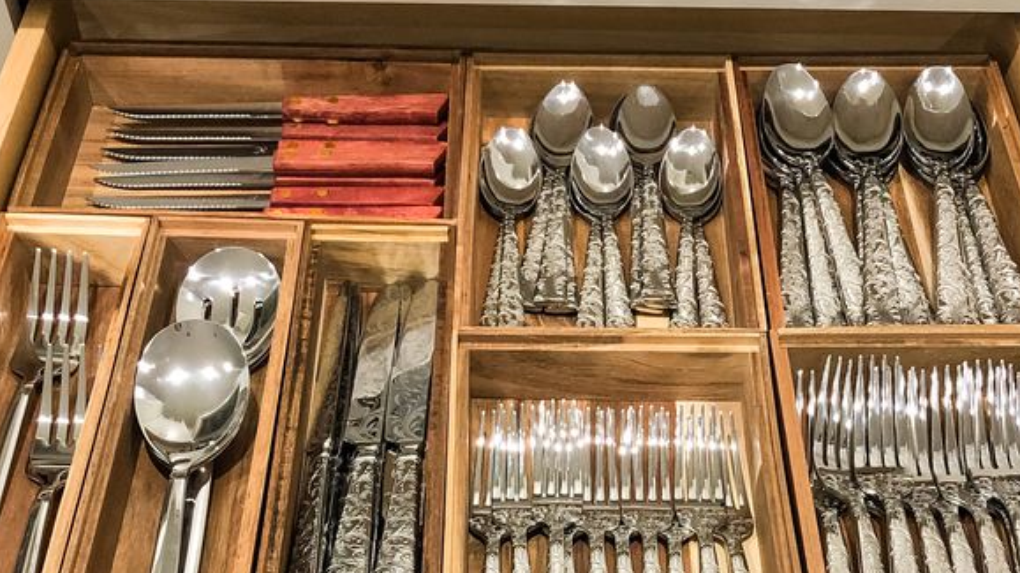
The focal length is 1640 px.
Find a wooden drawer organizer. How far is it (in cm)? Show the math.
Pixel: (198, 83)
Opposite edges: (39, 122), (458, 66)
Size in pixels = √((458 − 39)² + (122 − 66)²) = 423 px
Physical size ≈ 23.1 cm
Depth = focal length × physical size / size in pixels = 1640 × 23.1 / 423 = 89.6 cm
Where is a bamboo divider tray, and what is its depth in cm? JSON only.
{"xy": [141, 491], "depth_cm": 80.0}
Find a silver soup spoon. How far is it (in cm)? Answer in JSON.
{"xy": [182, 445], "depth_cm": 78.2}
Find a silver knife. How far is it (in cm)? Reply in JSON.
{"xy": [362, 475], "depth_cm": 78.7}
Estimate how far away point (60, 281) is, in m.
0.84
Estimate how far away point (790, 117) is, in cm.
88.6
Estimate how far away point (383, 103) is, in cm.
89.4
